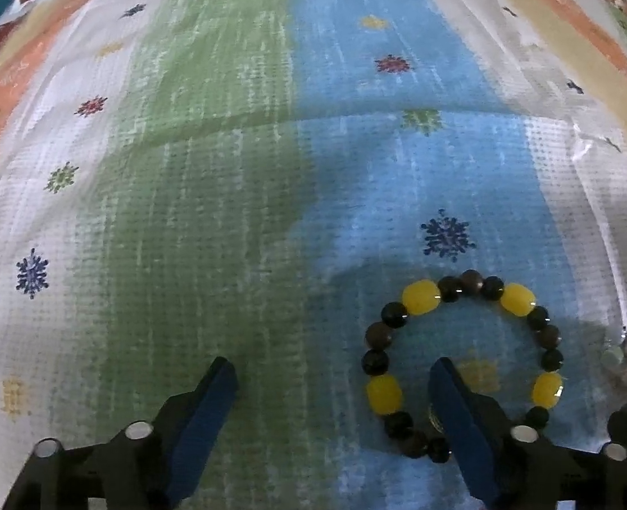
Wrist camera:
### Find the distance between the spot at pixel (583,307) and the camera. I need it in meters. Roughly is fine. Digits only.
0.12

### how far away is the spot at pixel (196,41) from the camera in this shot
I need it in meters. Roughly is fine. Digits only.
0.19

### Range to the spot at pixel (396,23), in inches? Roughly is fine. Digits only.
8

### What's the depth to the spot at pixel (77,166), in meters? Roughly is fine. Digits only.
0.15

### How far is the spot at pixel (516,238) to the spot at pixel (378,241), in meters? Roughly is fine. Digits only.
0.06

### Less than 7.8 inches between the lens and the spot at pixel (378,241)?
Yes

